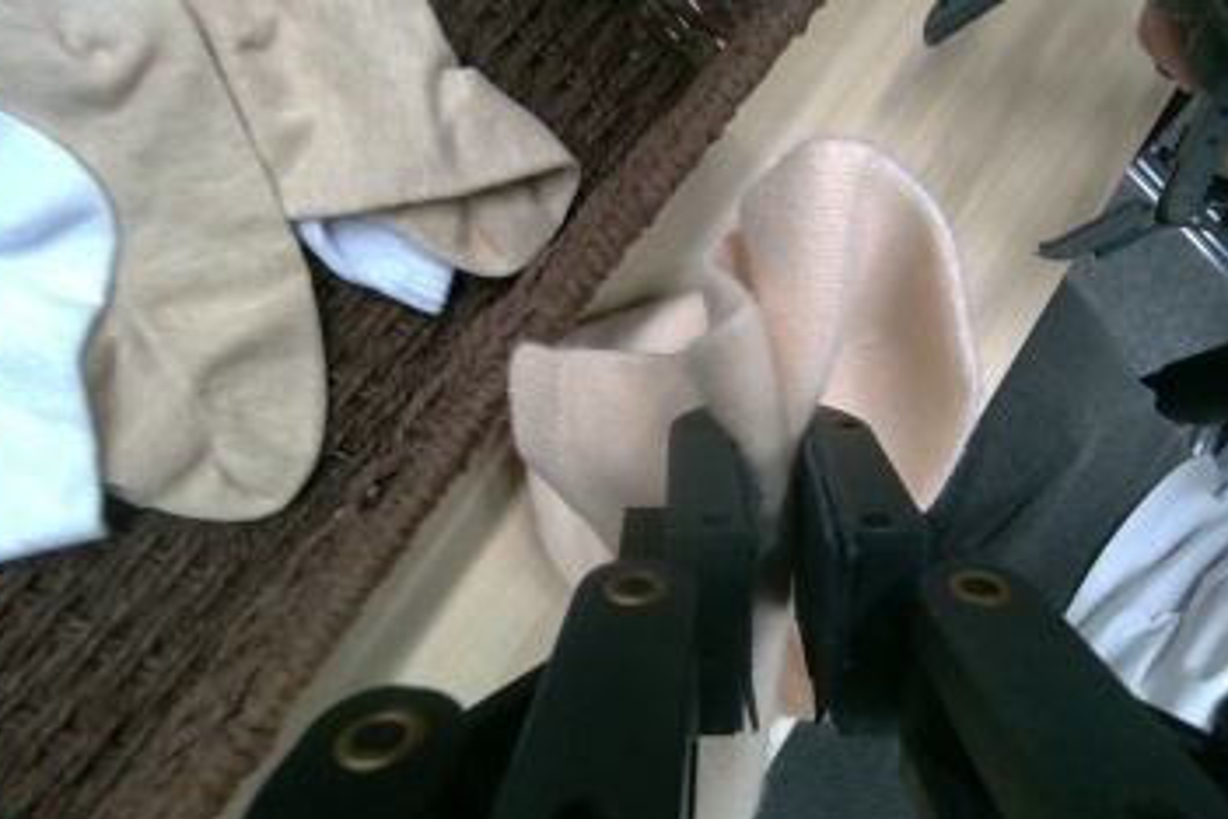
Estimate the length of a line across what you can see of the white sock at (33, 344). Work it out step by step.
Real size ~ 11.1 cm
Edges: (33, 131), (33, 551)
Size in pixels = 551 - 131 = 420 px
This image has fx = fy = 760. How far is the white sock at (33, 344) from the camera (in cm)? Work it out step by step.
Depth = focal length * real size / size in pixels = 760 * 11.1 / 420 = 20.1 cm
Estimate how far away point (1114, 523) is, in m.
0.438
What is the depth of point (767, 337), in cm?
10.7
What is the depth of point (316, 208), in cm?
22.5
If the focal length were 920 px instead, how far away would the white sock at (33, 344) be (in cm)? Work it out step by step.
Depth = focal length * real size / size in pixels = 920 * 11.1 / 420 = 24.3 cm
